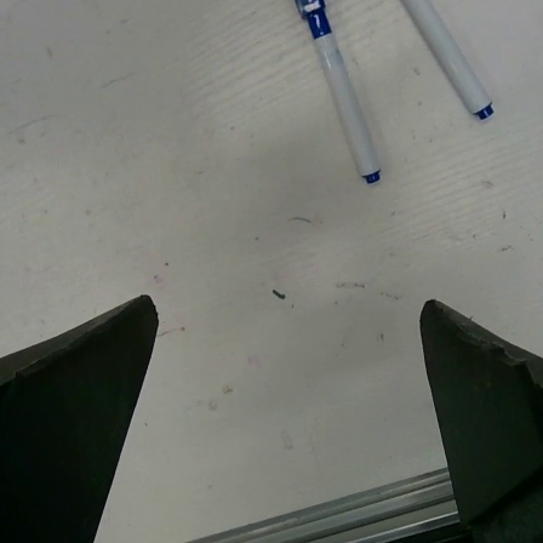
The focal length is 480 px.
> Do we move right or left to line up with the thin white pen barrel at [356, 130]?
right
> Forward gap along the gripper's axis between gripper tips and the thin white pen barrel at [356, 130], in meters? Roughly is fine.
roughly 0.11 meters
